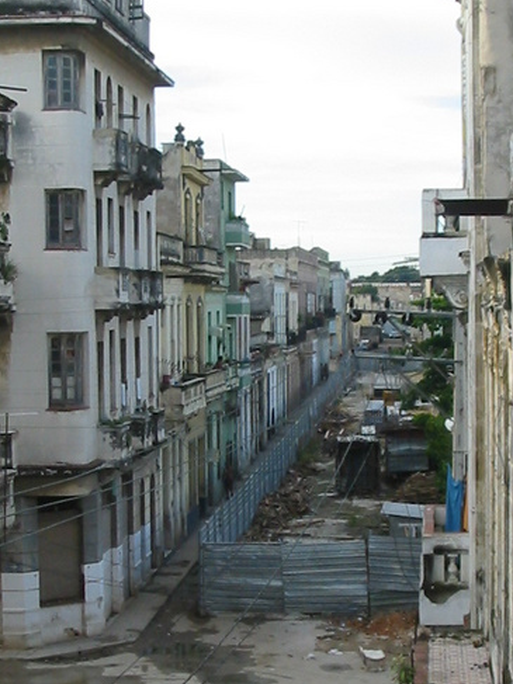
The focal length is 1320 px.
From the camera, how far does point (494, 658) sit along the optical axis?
1316cm

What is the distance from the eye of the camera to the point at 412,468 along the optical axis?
4940 cm

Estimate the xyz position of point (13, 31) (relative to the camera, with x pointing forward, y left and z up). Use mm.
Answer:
(29775, 5389, 6872)

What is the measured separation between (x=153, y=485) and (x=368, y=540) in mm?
8185

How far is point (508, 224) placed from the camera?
13.9m

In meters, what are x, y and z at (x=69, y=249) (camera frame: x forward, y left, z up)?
(29.94, 4.20, 2.07)

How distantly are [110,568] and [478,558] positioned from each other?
17.1m

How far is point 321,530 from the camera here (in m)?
41.5

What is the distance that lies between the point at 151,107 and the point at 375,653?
1646 cm

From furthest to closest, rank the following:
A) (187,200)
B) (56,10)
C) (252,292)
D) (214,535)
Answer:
1. (252,292)
2. (187,200)
3. (214,535)
4. (56,10)

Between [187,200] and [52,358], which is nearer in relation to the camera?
[52,358]

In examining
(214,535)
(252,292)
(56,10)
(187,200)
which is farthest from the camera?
(252,292)

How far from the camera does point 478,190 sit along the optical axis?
1472 cm

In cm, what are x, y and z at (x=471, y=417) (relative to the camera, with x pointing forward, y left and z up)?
(1832, -299, -106)

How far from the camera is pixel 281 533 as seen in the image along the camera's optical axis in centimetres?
4076

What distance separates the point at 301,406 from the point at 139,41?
44.0 meters

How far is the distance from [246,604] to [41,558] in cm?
540

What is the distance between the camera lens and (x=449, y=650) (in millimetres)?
14741

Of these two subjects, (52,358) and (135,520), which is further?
(135,520)

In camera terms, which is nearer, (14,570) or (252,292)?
(14,570)

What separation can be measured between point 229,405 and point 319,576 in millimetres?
20455

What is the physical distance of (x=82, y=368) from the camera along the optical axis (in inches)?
1177

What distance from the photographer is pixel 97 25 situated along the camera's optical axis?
98.1 feet
